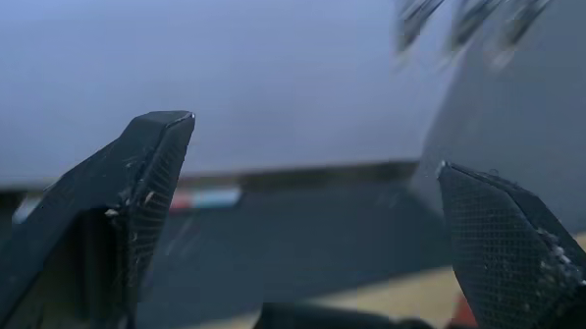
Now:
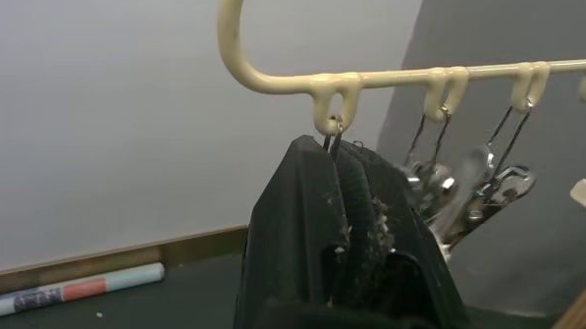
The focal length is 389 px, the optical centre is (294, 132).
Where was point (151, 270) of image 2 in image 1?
[229, 196]
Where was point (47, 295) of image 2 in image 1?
hidden
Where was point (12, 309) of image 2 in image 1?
hidden
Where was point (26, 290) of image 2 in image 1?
hidden
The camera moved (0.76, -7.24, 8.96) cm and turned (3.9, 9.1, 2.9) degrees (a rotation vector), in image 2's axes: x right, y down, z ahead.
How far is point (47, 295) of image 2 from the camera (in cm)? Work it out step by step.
In image 1: hidden, so can't triangulate
Estimated depth ≈ 84.6 cm
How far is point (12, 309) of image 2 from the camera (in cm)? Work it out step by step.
In image 1: hidden, so can't triangulate
Estimated depth ≈ 82.4 cm
